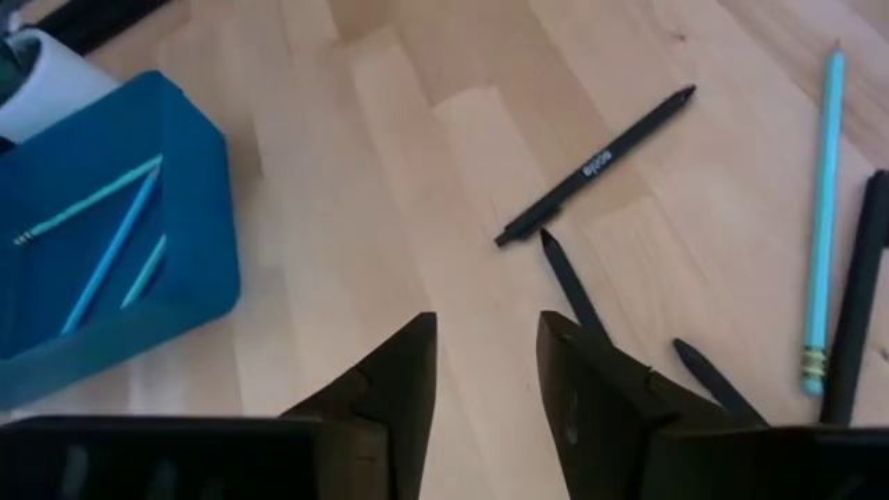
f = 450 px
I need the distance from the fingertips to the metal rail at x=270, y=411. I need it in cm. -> Not in this picture
Locate a teal pencil and estimate the distance from the camera (cm). -> x=823, y=224, 21.3 centimetres
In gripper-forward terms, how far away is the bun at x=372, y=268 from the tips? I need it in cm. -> No bun in view
For alignment with the black pen at x=597, y=167, is a left correction of the hand required? -> No
